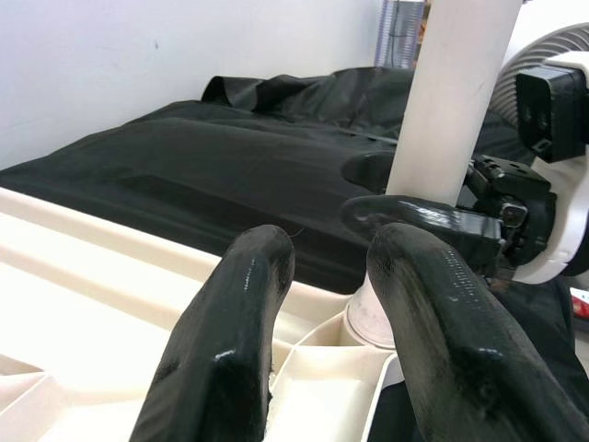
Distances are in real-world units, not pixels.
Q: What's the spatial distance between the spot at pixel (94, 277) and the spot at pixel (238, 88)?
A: 529 millimetres.
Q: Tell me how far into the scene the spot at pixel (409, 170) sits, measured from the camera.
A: 178 millimetres.
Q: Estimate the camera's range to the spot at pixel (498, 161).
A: 197 millimetres.
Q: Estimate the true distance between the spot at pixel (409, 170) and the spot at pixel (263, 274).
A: 127 millimetres.
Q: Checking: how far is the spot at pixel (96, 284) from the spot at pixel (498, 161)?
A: 268 millimetres.
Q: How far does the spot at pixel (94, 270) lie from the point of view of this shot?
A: 272 millimetres.
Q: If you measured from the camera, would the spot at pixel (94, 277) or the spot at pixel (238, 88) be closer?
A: The spot at pixel (94, 277).
